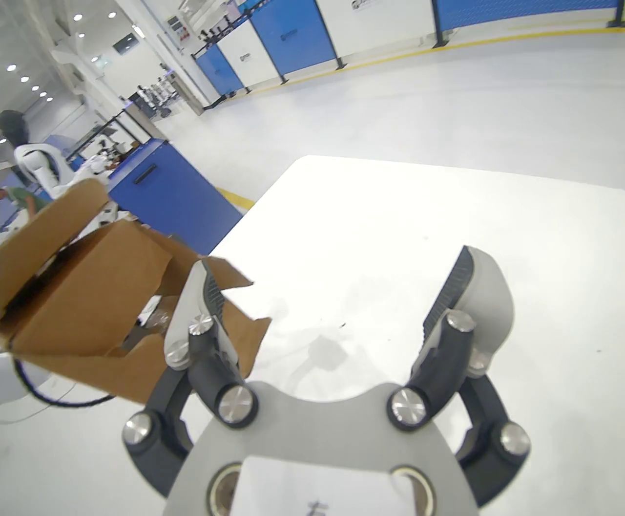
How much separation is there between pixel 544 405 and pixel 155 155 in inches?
62.31

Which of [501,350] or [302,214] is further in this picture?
[302,214]

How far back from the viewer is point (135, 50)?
4.662m

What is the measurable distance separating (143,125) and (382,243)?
4987mm

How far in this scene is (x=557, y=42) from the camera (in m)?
1.661

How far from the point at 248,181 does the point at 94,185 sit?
2.493 m

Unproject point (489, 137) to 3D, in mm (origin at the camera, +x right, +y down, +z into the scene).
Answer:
(1033, -678, 1406)

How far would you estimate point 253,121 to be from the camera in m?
3.554

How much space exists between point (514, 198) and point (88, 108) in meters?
7.420

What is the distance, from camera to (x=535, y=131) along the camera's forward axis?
4.201ft

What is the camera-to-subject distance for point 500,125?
1.420 m

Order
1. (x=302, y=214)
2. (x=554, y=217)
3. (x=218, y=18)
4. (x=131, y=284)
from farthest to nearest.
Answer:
1. (x=218, y=18)
2. (x=302, y=214)
3. (x=554, y=217)
4. (x=131, y=284)

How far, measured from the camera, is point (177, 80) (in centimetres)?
474.3

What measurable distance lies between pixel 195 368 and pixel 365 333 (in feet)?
1.058

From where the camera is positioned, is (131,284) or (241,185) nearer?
(131,284)

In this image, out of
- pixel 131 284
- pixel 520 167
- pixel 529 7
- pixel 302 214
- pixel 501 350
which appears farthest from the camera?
pixel 529 7

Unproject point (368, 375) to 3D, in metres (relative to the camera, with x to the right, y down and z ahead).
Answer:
(0.068, 0.178, 0.323)

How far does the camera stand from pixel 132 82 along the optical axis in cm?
483.5

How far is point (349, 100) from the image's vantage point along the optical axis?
254.9 cm

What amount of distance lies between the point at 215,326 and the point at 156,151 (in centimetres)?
145.3

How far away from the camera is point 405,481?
4.4 cm

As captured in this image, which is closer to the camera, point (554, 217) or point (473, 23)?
point (554, 217)

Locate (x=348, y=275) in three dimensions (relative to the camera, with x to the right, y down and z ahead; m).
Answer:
(0.054, 0.051, 0.434)
